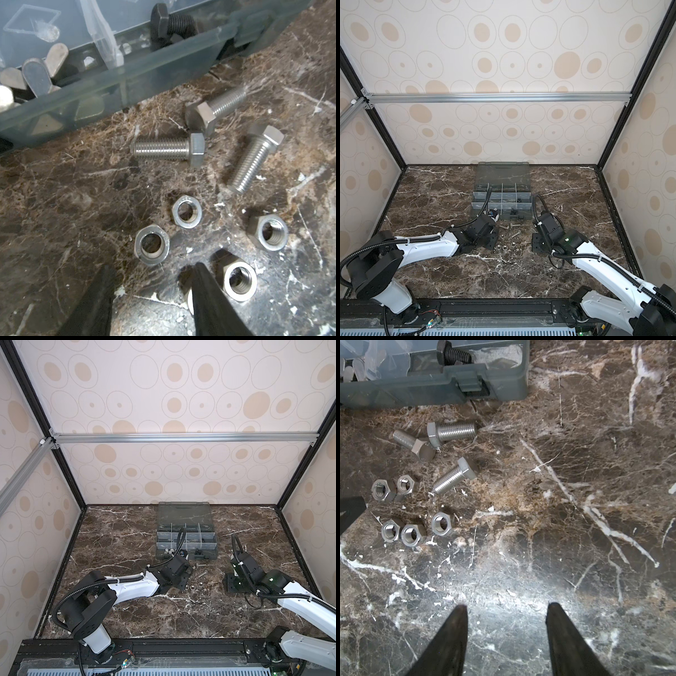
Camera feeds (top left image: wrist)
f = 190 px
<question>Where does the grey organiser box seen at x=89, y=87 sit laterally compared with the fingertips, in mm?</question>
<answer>Left 35 mm</answer>
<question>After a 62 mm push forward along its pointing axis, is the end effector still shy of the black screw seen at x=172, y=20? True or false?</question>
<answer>True</answer>
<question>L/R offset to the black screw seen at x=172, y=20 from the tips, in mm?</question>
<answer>Right 16 mm</answer>
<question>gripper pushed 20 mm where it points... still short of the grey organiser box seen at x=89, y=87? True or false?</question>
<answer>True</answer>
